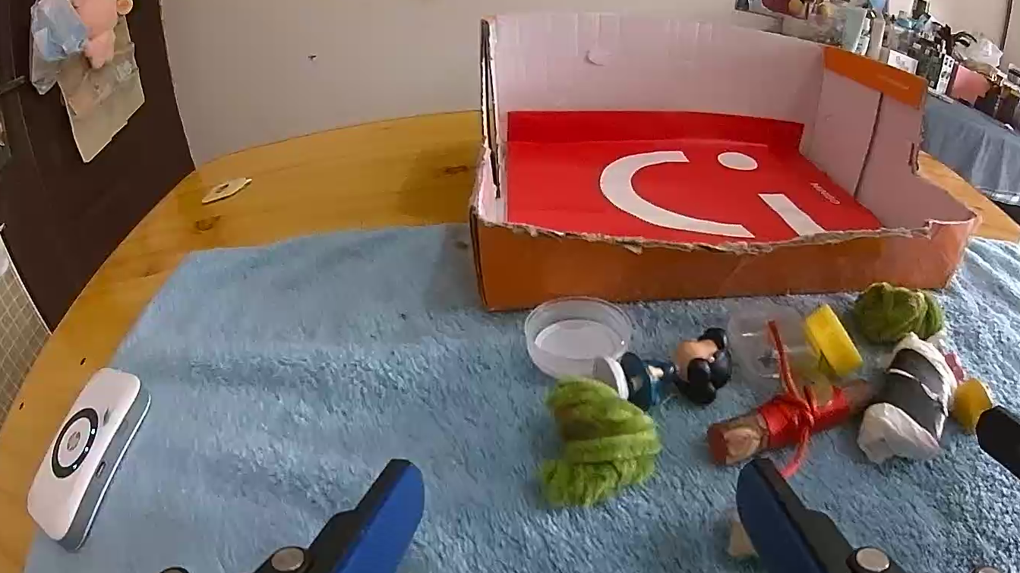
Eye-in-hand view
Measured point to point, the fuzzy green plush toy seen at (610, 438) and the cardboard box seen at (851, 112) are 33.8cm apart.
The breadth of the fuzzy green plush toy seen at (610, 438) is about 2.9cm.
In terms of distance to the camera, between the fuzzy green plush toy seen at (610, 438) and the cardboard box seen at (851, 112) the larger belongs to the cardboard box.
